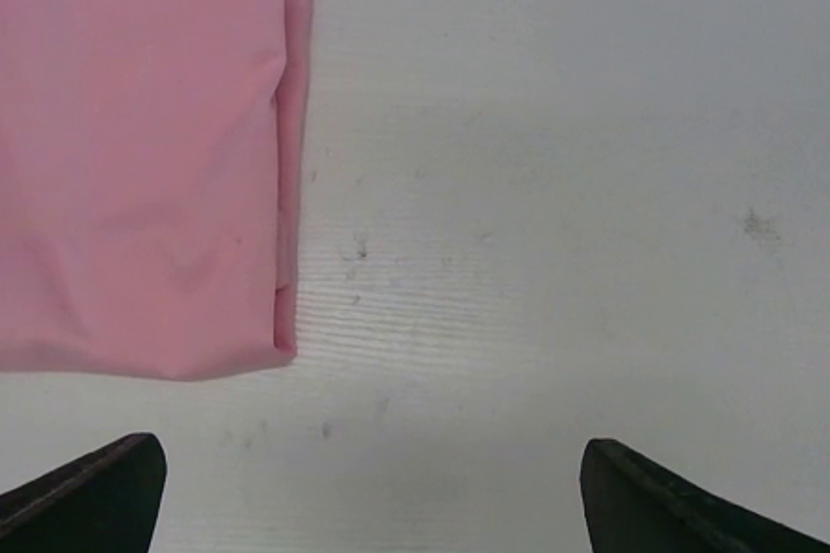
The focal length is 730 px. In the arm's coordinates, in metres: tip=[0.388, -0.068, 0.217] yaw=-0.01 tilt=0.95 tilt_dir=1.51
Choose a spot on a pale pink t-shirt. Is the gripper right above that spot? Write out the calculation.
Pale pink t-shirt: at (56, 140)
Where the gripper would land: (360, 428)
Offset right in the picture ~ -0.137 m
Offset up in the picture ~ 0.128 m
Picture right, in the arm's axes = (cos(yaw), sin(yaw)) = (cos(-0.01), sin(-0.01)) = (1.000, -0.010)
Picture up, in the arm's axes = (-sin(yaw), cos(yaw)) = (0.010, 1.000)
Move = offset right * picture right + offset up * picture up = -0.137 * (1.000, -0.010) + 0.128 * (0.010, 1.000) = (-0.136, 0.129) m
New position = tip + move = (0.388, -0.068) + (-0.136, 0.129) = (0.252, 0.061) m
Length of the move = sqrt((-0.136)**2 + 0.129**2) = 0.187 m
Lined up (within 0.02 m)? 0.187 >= 0.02, so no
